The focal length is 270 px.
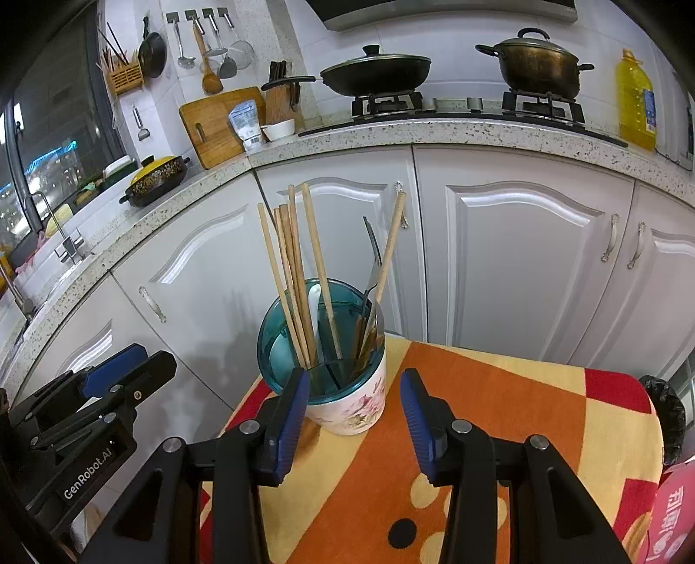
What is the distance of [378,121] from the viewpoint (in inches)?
18.44

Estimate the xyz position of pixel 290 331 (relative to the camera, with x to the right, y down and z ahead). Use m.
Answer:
(-0.062, 0.024, 0.272)

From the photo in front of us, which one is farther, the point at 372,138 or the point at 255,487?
the point at 372,138

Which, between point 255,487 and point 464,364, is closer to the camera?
point 255,487

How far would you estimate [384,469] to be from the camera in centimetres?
25.0

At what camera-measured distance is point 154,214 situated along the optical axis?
0.429 metres

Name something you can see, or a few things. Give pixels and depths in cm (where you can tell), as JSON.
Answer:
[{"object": "white spoon", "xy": [314, 300], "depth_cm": 26.8}, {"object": "black bin bag", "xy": [666, 412]}, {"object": "utensil holder", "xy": [348, 412], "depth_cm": 22.9}]

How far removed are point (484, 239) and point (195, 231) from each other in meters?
0.653

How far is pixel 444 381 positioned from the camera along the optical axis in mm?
310

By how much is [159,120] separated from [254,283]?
0.882m

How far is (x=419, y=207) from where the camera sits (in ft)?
1.698

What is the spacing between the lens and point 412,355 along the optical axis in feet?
1.148

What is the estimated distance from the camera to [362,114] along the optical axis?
679 mm

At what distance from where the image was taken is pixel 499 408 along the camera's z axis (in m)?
0.263

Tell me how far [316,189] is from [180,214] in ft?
1.106

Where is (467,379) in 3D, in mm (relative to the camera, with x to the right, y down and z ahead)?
(146, 89, 304)

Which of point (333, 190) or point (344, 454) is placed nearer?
point (344, 454)

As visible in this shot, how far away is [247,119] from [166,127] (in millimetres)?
405
